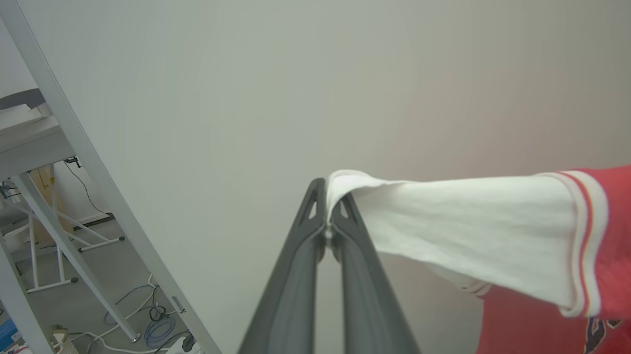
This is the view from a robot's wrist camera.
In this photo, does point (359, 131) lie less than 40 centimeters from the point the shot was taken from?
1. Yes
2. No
1. Yes
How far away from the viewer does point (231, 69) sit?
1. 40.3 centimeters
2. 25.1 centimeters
2. 25.1 centimeters
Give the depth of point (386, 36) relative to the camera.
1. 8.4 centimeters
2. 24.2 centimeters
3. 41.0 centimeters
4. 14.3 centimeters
2. 24.2 centimeters
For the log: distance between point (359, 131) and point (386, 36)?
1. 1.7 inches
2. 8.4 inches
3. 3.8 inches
3. 3.8 inches
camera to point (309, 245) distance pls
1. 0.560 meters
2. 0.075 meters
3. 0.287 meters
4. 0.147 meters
2. 0.075 meters
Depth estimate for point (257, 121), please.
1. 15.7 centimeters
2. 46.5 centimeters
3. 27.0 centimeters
3. 27.0 centimeters
